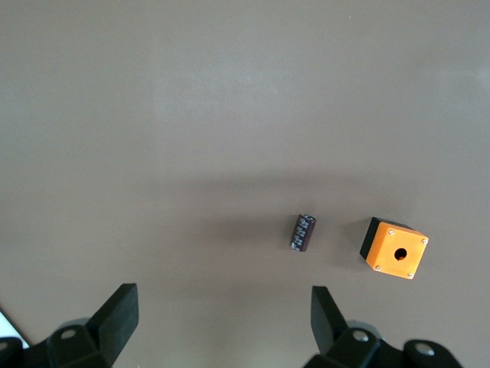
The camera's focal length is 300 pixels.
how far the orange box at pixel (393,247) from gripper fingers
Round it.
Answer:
Distance is 41 centimeters.
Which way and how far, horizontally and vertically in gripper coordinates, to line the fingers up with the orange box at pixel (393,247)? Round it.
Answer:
Move 26 centimeters right and 8 centimeters down.
